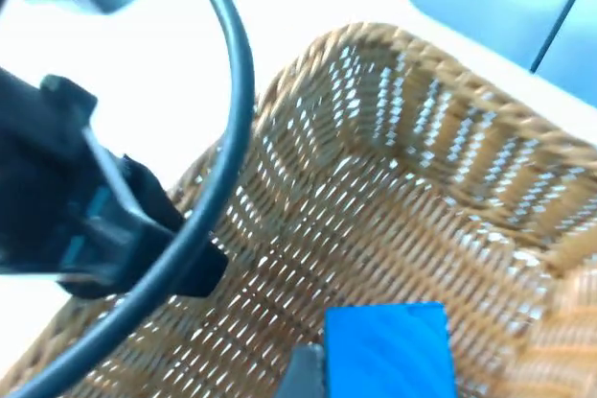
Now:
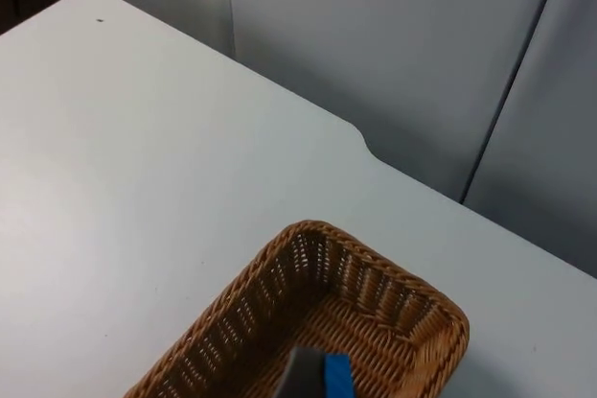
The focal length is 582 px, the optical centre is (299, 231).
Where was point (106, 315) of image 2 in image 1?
hidden
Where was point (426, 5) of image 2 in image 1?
out of view
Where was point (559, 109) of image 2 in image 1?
out of view
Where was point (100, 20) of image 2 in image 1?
out of view
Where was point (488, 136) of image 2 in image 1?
out of view
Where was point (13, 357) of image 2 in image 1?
out of view
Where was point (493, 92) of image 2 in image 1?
out of view
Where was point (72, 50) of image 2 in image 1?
out of view
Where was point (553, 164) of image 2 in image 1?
out of view
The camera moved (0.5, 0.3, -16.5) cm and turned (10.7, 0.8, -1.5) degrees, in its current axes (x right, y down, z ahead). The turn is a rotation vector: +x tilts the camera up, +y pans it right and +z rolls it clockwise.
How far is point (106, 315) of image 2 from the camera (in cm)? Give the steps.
Match in image 1: hidden, so can't triangulate
Depth: about 57.5 cm
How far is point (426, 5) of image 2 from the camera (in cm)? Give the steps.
Match in image 1: out of view, so can't triangulate
Depth: about 59.8 cm
